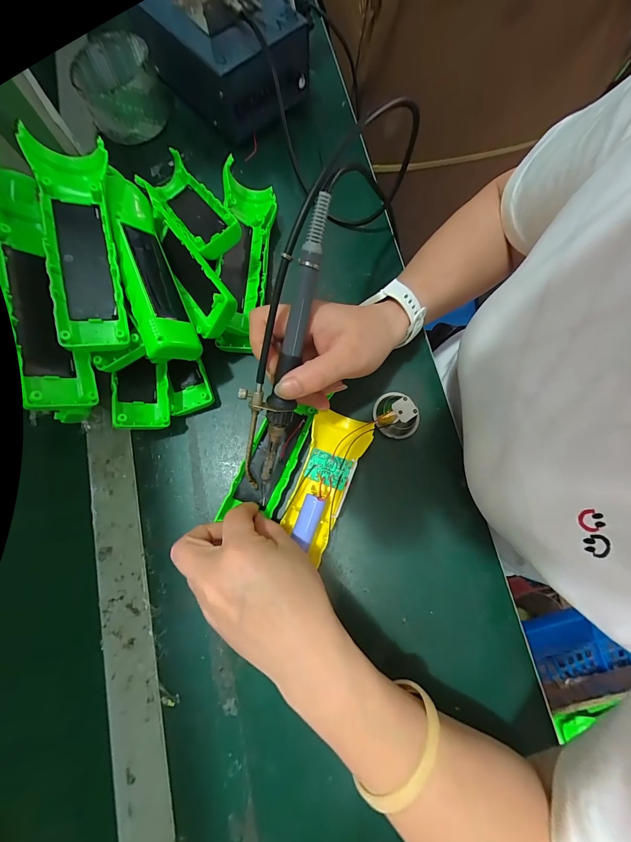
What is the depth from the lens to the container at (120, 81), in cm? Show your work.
Opposite edges: (98, 33), (143, 143)
Actual size parallel to the image plane ≈ 13.3 cm
Size in pixels = √((143 − 98)² + (143 − 33)²) = 119 px
Focal length ≈ 320 px
Depth = focal length × actual size ÷ size in pixels = 320 × 13.3 ÷ 119 = 35.8 cm
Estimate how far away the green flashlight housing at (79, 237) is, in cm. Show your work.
Opposite edges: (22, 123), (71, 349)
Actual size parallel to the image plane ≈ 17.1 cm
Size in pixels = √((71 − 22)² + (349 − 123)²) = 231 px
Depth = focal length × actual size ÷ size in pixels = 320 × 17.1 ÷ 231 = 23.7 cm
